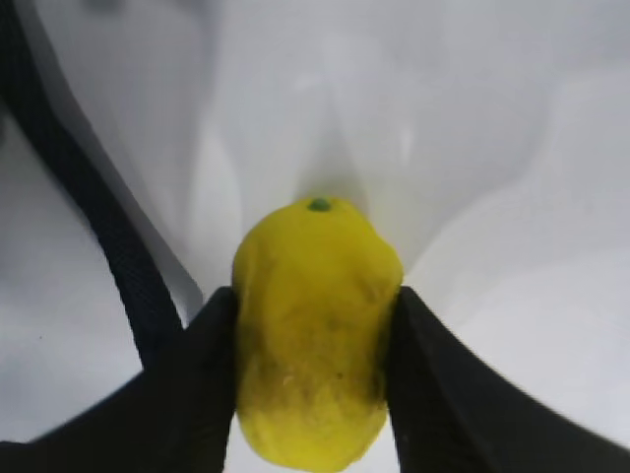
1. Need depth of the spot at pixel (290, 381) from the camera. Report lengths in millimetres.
Approximately 113 mm
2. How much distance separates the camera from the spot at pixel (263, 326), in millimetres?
Approximately 114 mm
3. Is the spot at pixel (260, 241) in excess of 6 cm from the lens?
Yes
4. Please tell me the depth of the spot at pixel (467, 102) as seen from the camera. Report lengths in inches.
Approximately 5.2 in
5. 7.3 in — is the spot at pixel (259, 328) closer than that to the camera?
Yes
